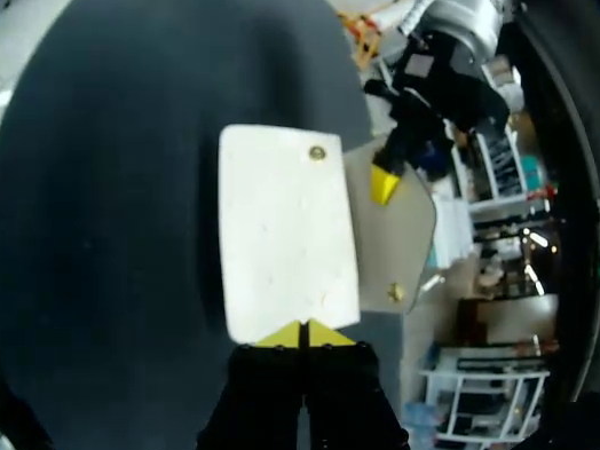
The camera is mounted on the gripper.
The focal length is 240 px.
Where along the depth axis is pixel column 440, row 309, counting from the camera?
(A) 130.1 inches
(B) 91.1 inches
(A) 130.1 inches
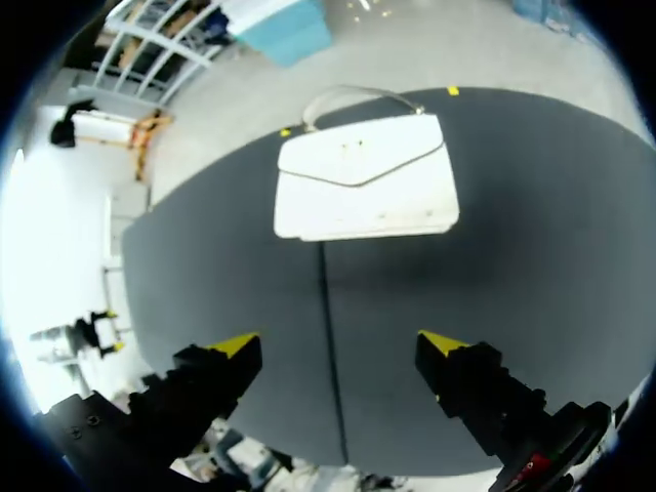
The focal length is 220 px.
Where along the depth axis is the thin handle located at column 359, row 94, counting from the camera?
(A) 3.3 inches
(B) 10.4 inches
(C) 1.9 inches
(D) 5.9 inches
(B) 10.4 inches
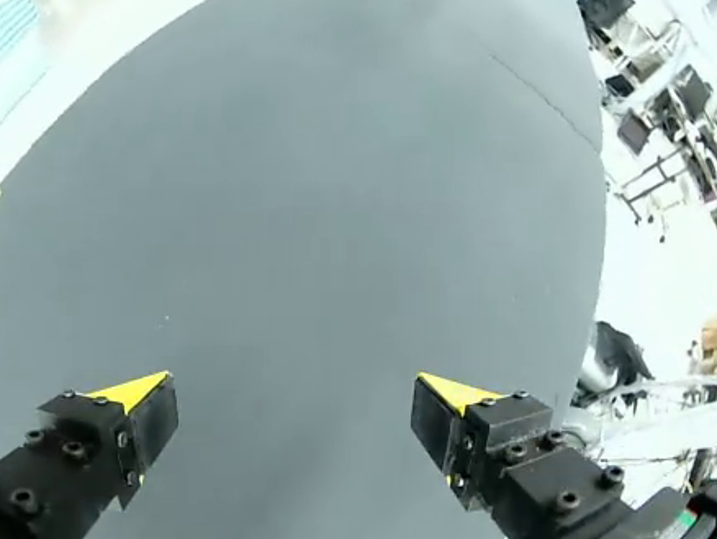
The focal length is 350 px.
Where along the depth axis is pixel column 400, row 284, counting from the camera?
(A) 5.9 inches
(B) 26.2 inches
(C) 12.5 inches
(C) 12.5 inches
